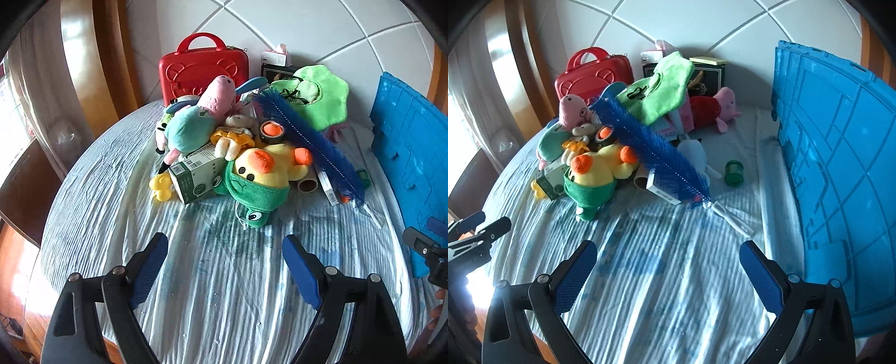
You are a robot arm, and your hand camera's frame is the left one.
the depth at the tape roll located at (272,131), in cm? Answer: Around 31.7 centimetres.
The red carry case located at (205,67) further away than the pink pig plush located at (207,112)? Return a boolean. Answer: True
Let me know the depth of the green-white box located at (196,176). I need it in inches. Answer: Around 12.3 inches.
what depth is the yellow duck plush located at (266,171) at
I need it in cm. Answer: Around 27.5 centimetres.
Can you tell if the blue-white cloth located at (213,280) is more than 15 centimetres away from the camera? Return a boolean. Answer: True
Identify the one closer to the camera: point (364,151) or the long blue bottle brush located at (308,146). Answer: The long blue bottle brush located at (308,146).
